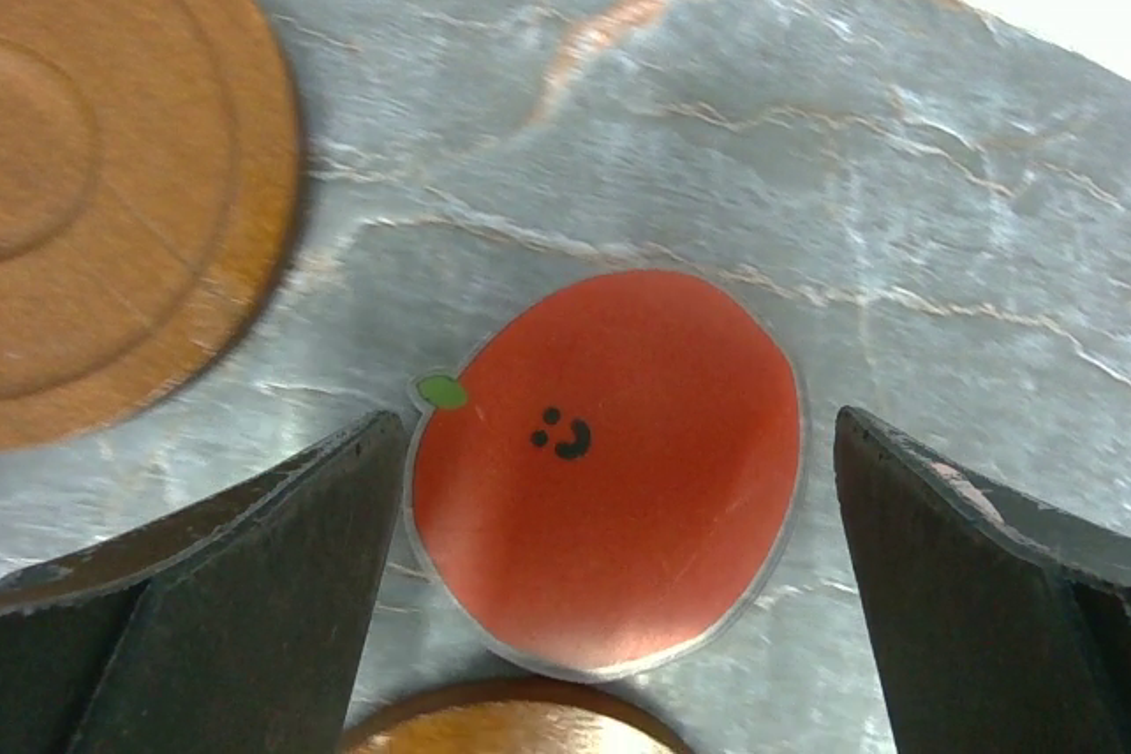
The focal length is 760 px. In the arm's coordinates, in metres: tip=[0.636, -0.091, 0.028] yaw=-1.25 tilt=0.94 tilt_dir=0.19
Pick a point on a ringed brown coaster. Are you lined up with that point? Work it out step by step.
Ringed brown coaster: at (81, 103)
Spot straight below the gripper: (615, 428)
Offset right in the image ≈ -0.097 m
Offset up in the image ≈ 0.061 m
Image right, in the arm's axes = (cos(yaw), sin(yaw)) = (cos(-1.25), sin(-1.25)) = (0.315, -0.949)
Image up, in the arm's axes = (-sin(yaw), cos(yaw)) = (0.949, 0.315)
Move = offset right * image right + offset up * image up = -0.097 * (0.315, -0.949) + 0.061 * (0.949, 0.315) = (0.027, 0.111) m
Goal = tip + move = (0.636, -0.091) + (0.027, 0.111) = (0.663, 0.020) m
Distance to move = sqrt(0.027^2 + 0.111^2) = 0.114 m
Lined up (within 0.02 m)? 0.114 >= 0.02, so no
